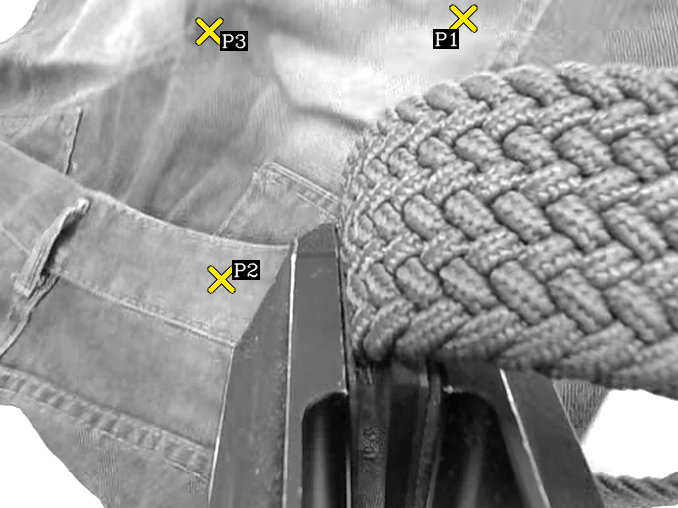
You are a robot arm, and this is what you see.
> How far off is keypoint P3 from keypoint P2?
5.5 inches
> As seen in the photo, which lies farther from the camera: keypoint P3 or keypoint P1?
keypoint P3
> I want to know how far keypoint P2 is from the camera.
8.8 inches
